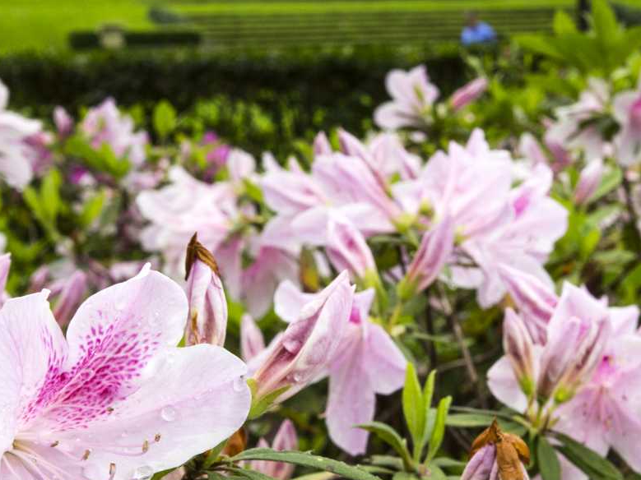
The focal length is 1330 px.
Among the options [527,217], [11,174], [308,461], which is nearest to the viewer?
[308,461]

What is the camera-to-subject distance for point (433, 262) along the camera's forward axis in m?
1.24

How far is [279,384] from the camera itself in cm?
93

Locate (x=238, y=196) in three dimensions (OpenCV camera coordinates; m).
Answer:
(-0.11, -0.06, 1.84)

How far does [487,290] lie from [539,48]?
1.06 m

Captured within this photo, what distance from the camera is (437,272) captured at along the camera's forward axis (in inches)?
48.8

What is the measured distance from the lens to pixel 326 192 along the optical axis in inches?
55.2

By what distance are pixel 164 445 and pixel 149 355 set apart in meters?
0.05

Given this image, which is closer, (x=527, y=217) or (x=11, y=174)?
(x=527, y=217)

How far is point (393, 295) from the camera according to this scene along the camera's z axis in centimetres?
127

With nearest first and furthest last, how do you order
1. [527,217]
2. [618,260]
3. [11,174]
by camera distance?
1. [527,217]
2. [618,260]
3. [11,174]

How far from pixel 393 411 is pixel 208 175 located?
1459 millimetres

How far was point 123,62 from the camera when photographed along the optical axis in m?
11.4

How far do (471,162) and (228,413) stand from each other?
645mm

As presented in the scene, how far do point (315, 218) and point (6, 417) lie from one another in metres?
0.66

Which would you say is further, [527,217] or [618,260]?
[618,260]

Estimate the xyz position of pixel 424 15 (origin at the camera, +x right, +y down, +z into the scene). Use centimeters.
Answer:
(185, -399, 2350)

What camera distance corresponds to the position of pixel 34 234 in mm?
3182

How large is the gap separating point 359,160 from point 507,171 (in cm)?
17

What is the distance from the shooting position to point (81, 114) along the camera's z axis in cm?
393

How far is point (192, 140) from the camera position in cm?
358

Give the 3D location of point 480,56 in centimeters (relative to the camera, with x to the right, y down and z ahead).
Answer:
(55, -63, 452)
